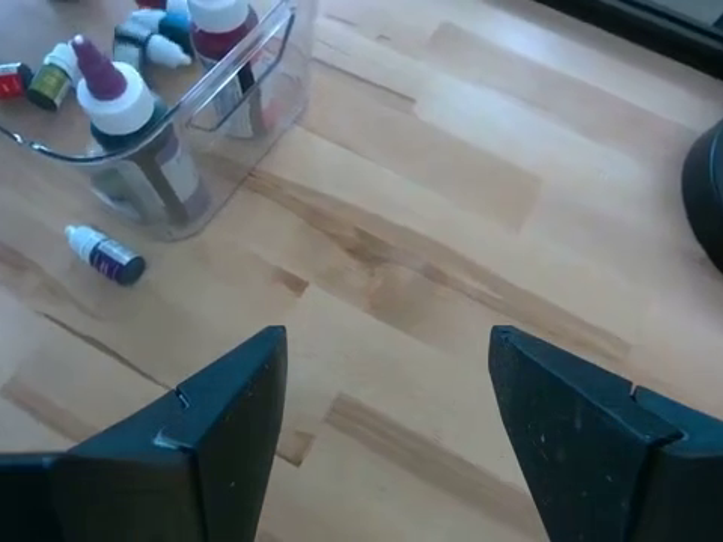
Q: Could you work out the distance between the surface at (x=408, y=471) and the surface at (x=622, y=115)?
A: About 11 in.
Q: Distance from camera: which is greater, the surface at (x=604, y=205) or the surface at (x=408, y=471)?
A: The surface at (x=604, y=205).
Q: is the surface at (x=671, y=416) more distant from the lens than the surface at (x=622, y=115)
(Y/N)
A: N.
